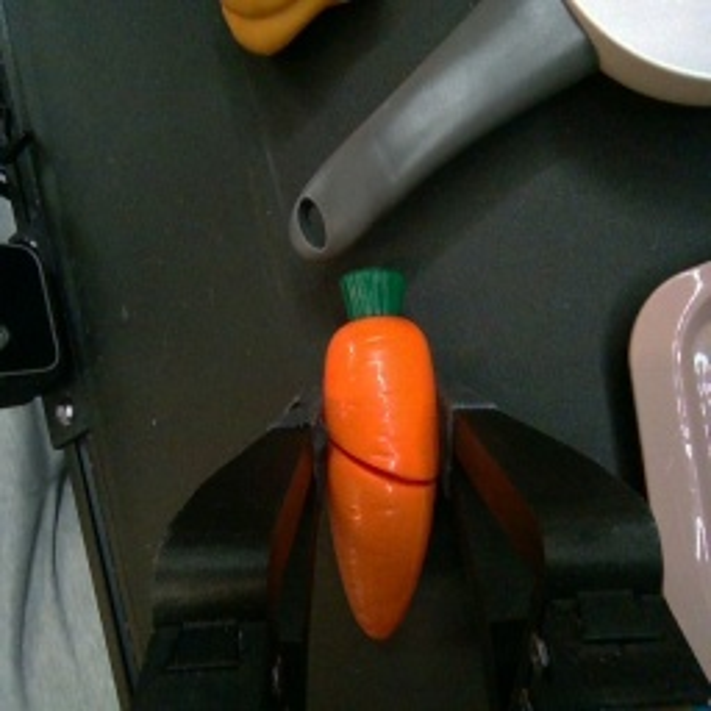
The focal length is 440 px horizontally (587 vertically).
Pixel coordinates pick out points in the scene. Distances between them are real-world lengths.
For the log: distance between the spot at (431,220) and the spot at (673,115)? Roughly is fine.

~3 inches

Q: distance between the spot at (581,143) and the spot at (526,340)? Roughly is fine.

They're about 2 inches apart.

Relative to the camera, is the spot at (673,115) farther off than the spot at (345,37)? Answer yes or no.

No.

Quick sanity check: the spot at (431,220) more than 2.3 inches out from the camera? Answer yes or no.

Yes.

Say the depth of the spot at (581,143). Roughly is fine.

5 inches.

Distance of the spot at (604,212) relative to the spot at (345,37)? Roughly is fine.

4 inches or so.

